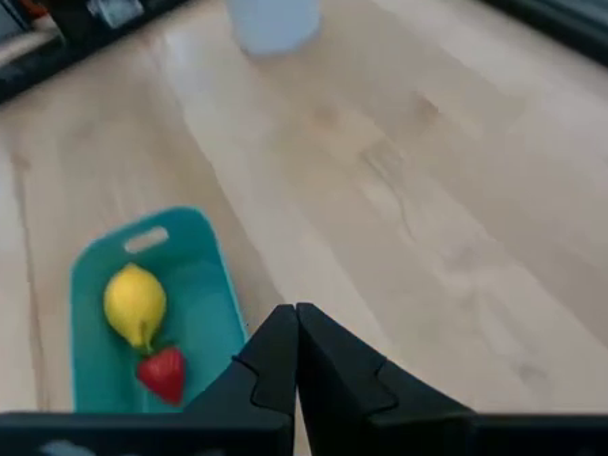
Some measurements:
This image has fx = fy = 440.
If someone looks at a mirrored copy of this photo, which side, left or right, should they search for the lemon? Right.
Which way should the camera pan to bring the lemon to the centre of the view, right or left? Left.
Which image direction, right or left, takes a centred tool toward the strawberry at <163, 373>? Left.
